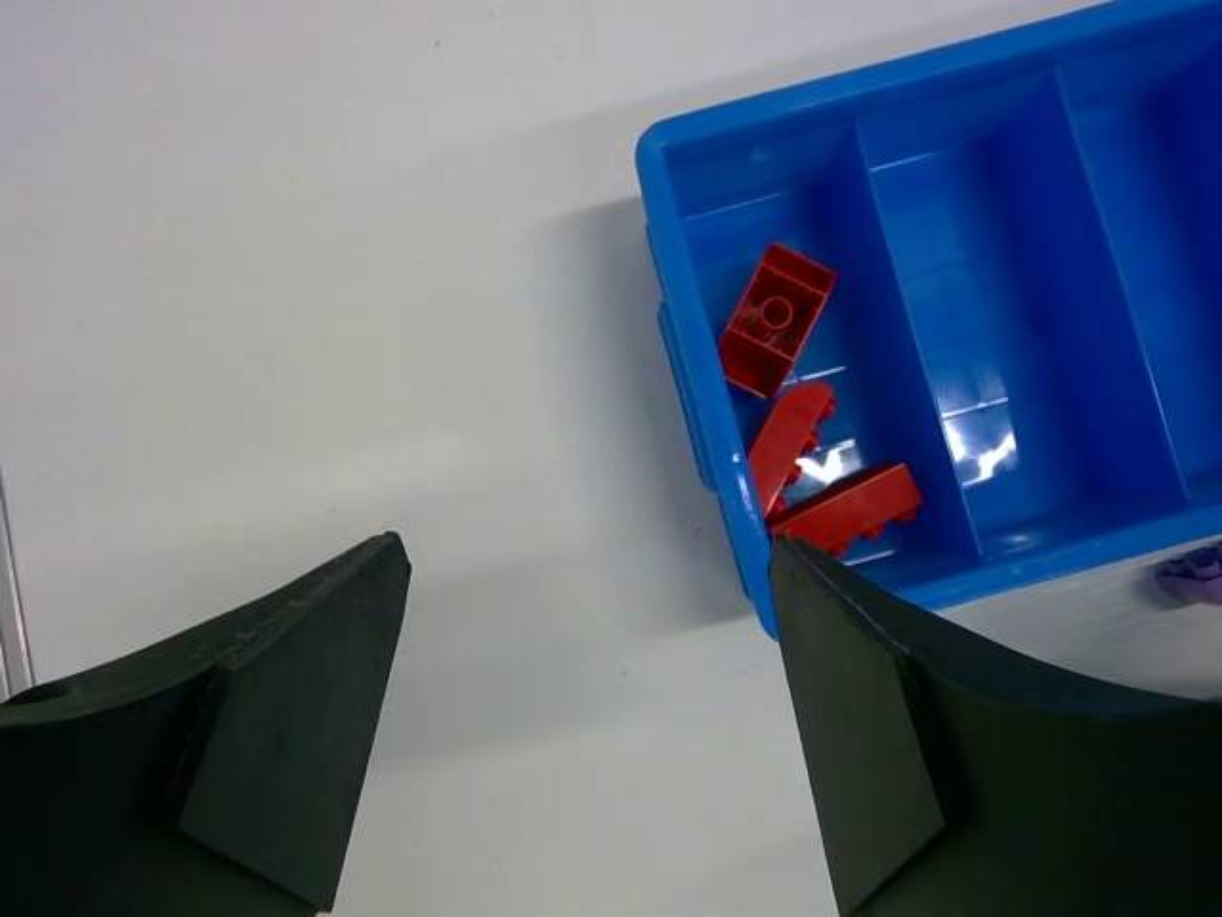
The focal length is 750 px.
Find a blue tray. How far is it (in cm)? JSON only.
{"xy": [697, 383], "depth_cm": 27.2}
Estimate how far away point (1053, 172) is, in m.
0.312
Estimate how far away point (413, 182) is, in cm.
36.0
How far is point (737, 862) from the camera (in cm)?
33.9
